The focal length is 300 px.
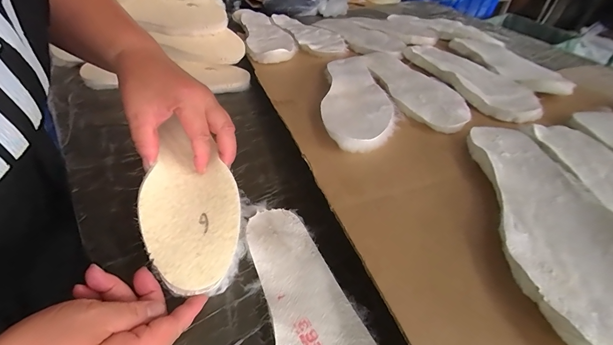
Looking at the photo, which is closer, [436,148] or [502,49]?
[436,148]

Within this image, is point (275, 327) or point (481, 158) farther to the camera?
point (481, 158)

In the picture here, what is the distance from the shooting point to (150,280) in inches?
10.11

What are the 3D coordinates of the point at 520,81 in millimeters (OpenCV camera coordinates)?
(335, -143, 470)

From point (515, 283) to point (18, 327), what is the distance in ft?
1.093

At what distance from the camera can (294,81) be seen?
21.45 inches

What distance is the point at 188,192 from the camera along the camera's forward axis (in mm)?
308

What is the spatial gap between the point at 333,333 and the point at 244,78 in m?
0.456

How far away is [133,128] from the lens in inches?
11.32

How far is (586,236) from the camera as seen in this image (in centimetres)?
24.5

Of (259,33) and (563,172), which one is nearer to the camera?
(563,172)

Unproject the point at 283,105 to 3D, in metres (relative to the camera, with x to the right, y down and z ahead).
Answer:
(-0.034, -0.100, 0.449)

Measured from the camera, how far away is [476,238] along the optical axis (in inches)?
10.27

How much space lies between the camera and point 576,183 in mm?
286

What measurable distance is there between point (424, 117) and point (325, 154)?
14.7cm

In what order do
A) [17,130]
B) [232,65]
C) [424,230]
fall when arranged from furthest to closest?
1. [232,65]
2. [424,230]
3. [17,130]

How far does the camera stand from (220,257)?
0.278m

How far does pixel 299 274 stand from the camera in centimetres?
28.7

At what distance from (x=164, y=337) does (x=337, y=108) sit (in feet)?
1.035

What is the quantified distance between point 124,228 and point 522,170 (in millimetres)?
422

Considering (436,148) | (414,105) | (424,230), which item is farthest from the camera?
(414,105)

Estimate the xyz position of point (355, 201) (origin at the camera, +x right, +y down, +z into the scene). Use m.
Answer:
(0.049, 0.029, 0.299)

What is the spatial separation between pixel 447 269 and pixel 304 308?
0.124m
